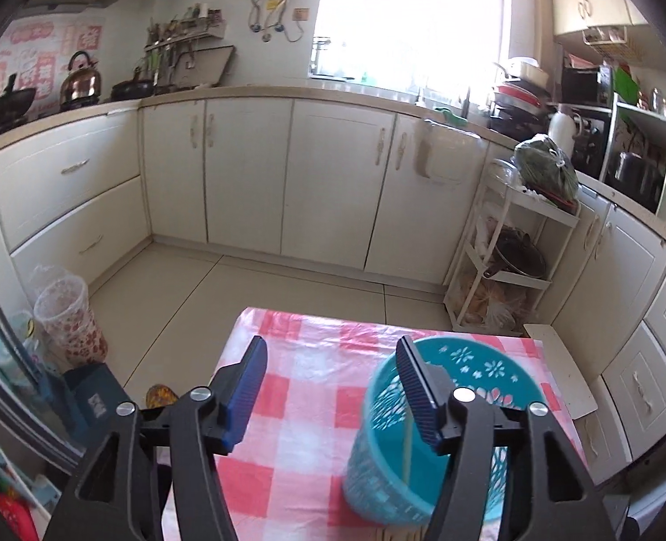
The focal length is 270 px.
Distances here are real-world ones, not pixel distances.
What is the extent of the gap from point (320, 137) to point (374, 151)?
201 mm

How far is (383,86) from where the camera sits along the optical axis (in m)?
1.209

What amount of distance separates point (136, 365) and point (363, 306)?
89.6 cm

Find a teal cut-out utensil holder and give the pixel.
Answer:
(455, 378)

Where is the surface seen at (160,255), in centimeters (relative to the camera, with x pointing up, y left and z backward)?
(7.9, 87.1, -116.6)

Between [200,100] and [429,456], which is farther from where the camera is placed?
[200,100]

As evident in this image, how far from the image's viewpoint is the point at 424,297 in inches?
46.95

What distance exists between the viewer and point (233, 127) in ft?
2.914

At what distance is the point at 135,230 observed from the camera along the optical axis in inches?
41.77

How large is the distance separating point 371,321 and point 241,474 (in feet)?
2.893

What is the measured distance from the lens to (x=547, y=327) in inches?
27.40

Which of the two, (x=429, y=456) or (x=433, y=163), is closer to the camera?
(x=429, y=456)

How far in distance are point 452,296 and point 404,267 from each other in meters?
0.244

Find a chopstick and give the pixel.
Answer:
(407, 448)

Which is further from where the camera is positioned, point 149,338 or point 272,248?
point 272,248

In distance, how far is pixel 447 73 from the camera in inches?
43.84

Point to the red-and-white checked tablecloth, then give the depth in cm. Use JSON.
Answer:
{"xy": [305, 365], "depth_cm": 31.6}

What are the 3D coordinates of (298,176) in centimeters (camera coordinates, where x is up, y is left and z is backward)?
(35.7, 13.0, -98.1)

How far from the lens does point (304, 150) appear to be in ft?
3.030

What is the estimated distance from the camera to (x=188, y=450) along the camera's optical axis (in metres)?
0.050

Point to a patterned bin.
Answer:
[68,321]
